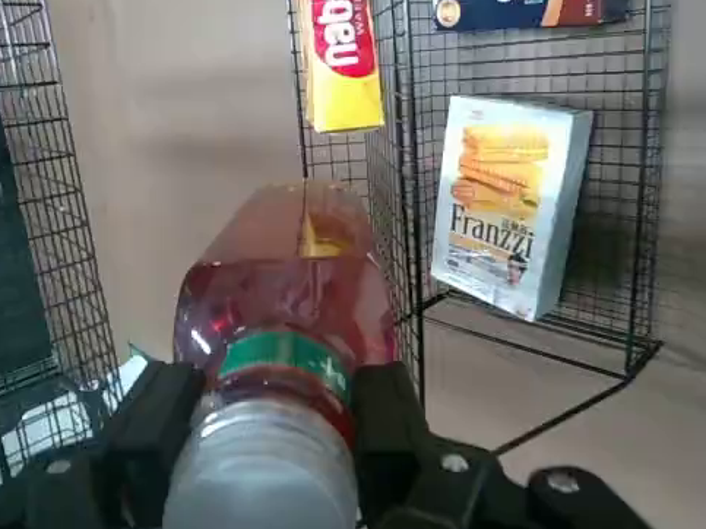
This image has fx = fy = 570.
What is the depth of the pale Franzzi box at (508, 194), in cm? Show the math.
Real size ≈ 15.8 cm
Edge pixels: (492, 305), (522, 102)
Size in the image = √((522 − 492)² + (305 − 102)²) = 205 px
Distance from the camera = focal length × real size ÷ size in the image = 570 × 15.8 ÷ 205 = 43.9 cm
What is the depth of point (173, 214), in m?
0.920
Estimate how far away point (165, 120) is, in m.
0.867
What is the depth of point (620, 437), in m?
0.445
